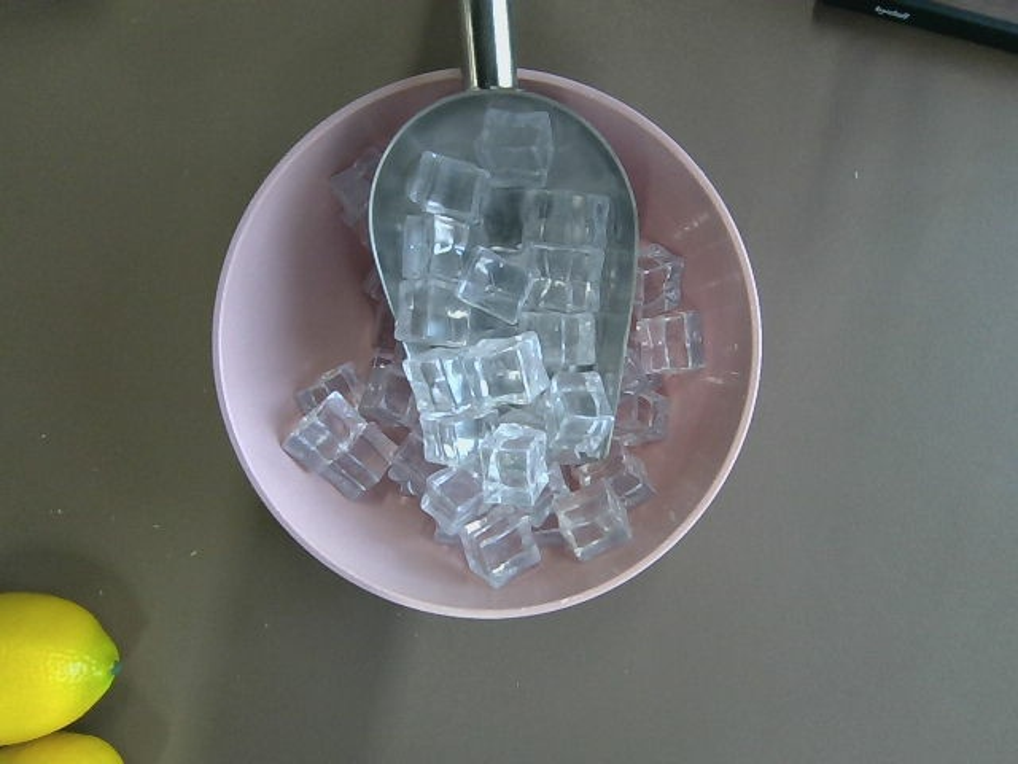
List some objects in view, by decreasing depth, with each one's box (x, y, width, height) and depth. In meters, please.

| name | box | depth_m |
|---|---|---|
| yellow lemon | [0, 592, 119, 153] | 0.341 |
| clear ice cube | [296, 361, 68, 53] | 0.322 |
| pink bowl | [213, 70, 547, 548] | 0.310 |
| clear ice cube | [633, 244, 51, 76] | 0.310 |
| clear ice cube | [635, 310, 70, 66] | 0.309 |
| clear ice cube | [460, 508, 81, 79] | 0.294 |
| clear ice cube | [422, 466, 65, 67] | 0.294 |
| clear ice cube | [554, 481, 77, 79] | 0.293 |
| clear ice cube | [420, 409, 78, 57] | 0.286 |
| clear ice cube | [394, 279, 77, 68] | 0.279 |
| clear ice cube | [402, 213, 69, 69] | 0.279 |
| clear ice cube | [520, 312, 76, 60] | 0.278 |
| clear ice cube | [480, 423, 69, 85] | 0.278 |
| clear ice cube | [407, 151, 83, 70] | 0.277 |
| clear ice cube | [525, 244, 79, 68] | 0.276 |
| clear ice cube | [457, 247, 74, 78] | 0.275 |
| clear ice cube | [522, 189, 87, 61] | 0.274 |
| clear ice cube | [476, 108, 78, 80] | 0.271 |
| clear ice cube | [546, 371, 66, 92] | 0.271 |

